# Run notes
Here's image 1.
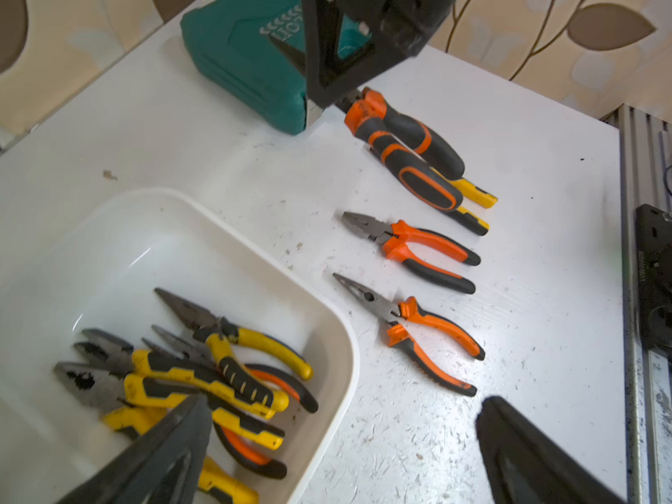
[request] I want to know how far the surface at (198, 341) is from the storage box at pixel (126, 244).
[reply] 113 millimetres
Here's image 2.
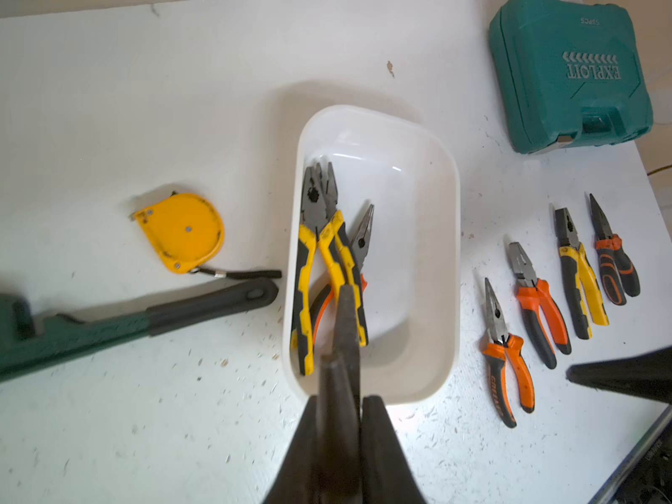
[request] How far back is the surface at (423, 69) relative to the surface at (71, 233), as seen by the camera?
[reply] 122 millimetres
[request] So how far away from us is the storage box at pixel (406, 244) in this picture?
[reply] 326 millimetres
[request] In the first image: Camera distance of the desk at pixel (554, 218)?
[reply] 361 millimetres
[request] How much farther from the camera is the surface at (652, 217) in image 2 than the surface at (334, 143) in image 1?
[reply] 102 millimetres
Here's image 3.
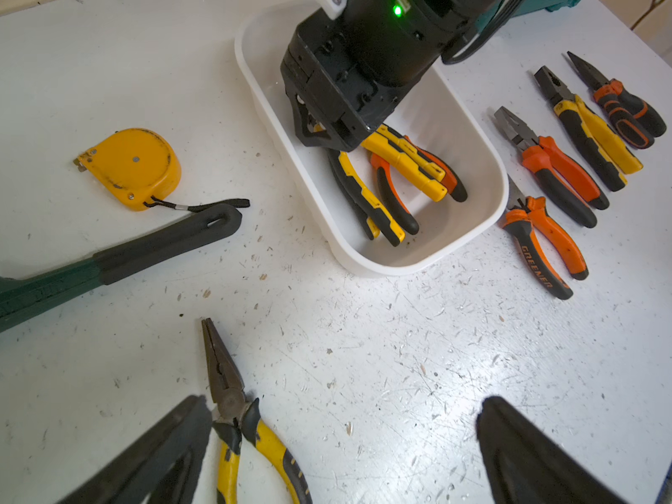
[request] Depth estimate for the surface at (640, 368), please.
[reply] 272 millimetres
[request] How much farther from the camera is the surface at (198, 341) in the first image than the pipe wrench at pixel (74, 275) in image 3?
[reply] 49 millimetres
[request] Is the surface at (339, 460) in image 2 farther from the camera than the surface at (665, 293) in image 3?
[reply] nope
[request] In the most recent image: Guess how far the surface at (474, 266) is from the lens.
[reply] 276 millimetres
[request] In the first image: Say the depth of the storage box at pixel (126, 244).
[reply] 275 millimetres
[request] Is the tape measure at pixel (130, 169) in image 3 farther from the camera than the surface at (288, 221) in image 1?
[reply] nope
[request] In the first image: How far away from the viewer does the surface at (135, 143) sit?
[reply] 336 millimetres
